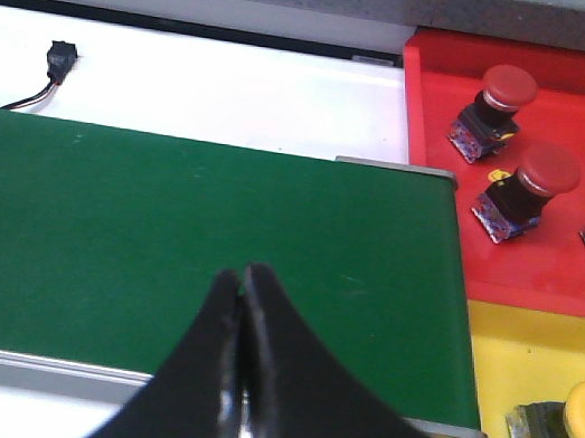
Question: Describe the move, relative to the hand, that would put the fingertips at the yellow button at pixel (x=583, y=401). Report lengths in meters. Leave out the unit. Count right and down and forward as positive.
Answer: [+0.162, +0.131, +0.112]

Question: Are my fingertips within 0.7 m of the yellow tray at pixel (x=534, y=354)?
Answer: Yes.

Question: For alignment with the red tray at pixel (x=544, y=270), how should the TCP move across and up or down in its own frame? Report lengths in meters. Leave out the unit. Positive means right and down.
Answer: [+0.210, +0.139]

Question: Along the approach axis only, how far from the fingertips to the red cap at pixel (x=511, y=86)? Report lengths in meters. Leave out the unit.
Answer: 0.288

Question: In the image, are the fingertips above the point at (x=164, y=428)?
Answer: Yes.

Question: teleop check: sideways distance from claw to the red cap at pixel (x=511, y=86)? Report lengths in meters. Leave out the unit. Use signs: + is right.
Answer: +0.188

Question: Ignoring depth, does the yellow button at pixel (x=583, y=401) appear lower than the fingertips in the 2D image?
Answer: Yes.

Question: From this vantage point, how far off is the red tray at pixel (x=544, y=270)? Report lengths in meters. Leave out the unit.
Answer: 0.390

